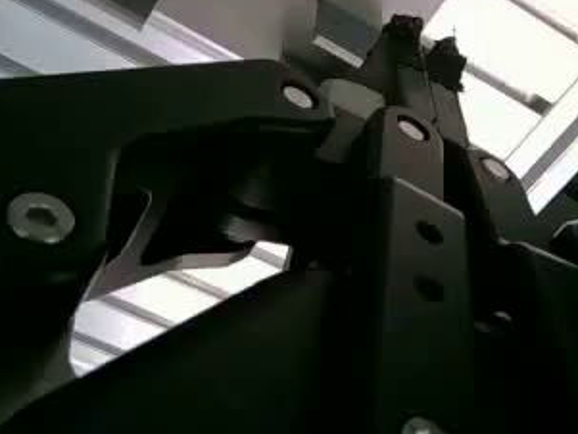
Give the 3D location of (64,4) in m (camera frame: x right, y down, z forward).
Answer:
(-0.104, -0.098, 0.352)

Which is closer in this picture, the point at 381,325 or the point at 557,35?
the point at 381,325

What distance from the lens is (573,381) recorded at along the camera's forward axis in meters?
0.080

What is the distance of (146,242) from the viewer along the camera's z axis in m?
0.108

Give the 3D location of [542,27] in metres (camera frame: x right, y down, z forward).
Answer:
(0.118, -0.087, 0.339)

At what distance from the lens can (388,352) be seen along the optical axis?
0.073 metres

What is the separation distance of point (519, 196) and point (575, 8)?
0.809 feet

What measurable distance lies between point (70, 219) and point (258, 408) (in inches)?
1.04

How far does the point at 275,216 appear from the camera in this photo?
11.4 cm

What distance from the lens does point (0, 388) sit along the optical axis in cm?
7.2

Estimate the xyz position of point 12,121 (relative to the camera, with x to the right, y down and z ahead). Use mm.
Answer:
(-30, -11, 86)

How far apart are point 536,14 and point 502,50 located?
0.023 m

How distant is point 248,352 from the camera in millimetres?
76

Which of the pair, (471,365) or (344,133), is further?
(344,133)

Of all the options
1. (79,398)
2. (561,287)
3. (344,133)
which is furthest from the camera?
(344,133)

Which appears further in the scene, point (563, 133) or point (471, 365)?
point (563, 133)

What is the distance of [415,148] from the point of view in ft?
0.376

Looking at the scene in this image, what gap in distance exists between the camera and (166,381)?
0.228 feet

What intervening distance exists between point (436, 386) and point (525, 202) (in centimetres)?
6.0

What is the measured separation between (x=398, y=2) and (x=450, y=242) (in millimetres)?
258

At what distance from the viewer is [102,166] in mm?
86

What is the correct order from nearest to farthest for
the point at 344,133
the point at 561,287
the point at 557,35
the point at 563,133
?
1. the point at 561,287
2. the point at 344,133
3. the point at 557,35
4. the point at 563,133

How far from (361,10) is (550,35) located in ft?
0.295
